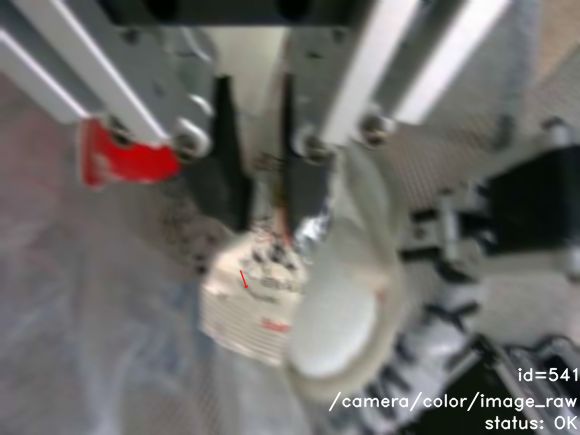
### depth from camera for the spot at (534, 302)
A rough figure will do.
107 cm

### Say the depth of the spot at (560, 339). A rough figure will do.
129 cm

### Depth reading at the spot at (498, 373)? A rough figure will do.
100 cm

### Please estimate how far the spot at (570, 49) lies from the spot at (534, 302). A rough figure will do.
81 cm

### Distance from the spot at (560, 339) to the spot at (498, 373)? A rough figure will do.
56 cm

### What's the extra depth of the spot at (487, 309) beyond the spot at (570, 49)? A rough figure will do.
46 cm

